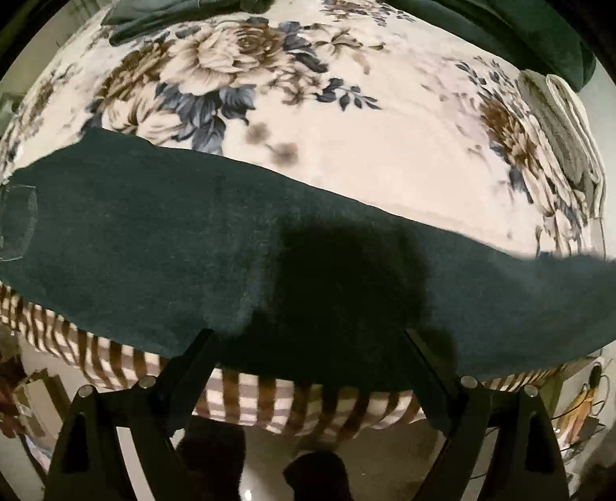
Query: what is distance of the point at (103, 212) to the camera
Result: 16.2 cm.
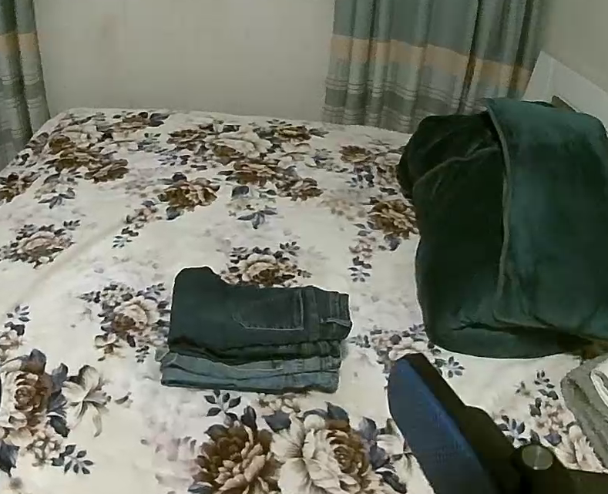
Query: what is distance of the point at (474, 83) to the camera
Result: 177.5 cm.
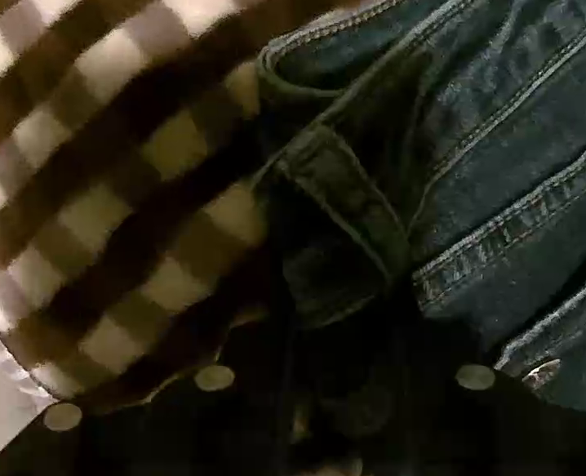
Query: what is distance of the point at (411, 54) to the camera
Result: 12.4 cm.
